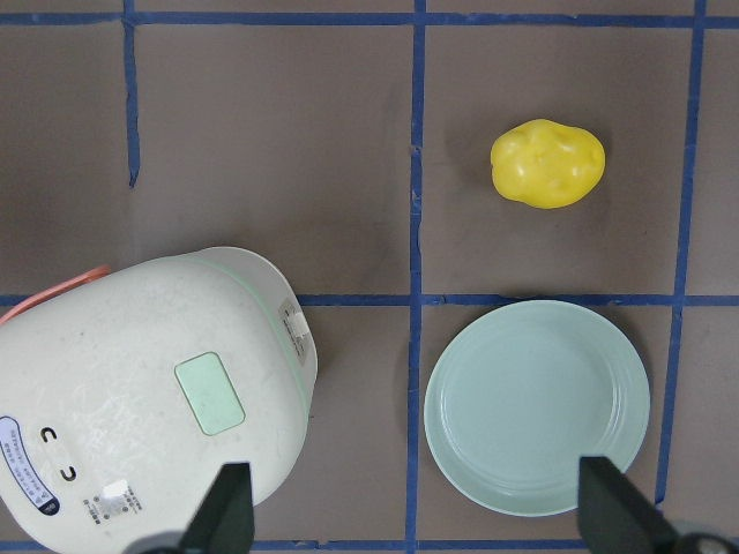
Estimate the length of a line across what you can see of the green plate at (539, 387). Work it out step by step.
True size ≈ 20.2 cm
Edge pixels: (445, 473), (625, 338)
Size in the image = √((625 − 445)² + (473 − 338)²) = 225 px
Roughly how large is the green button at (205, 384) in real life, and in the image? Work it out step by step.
True size ≈ 4.4 cm
Edge pixels: (194, 358), (226, 428)
Size in the image = √((226 − 194)² + (428 − 358)²) = 77 px
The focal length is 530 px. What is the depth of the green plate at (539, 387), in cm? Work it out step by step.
Distance = focal length × true size / size in the image = 530 × 20.2 / 225 = 47.6 cm
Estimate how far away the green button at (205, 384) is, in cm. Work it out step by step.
Distance = focal length × true size / size in the image = 530 × 4.4 / 77 = 30.3 cm
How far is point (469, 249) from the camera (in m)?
0.481
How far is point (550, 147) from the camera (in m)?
0.420
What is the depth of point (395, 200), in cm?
47.4
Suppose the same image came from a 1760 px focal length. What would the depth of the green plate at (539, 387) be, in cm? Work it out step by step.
Distance = focal length × true size / size in the image = 1760 × 20.2 / 225 = 158.0 cm
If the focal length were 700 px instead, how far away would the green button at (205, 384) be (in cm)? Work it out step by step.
Distance = focal length × true size / size in the image = 700 × 4.4 / 77 = 40.0 cm
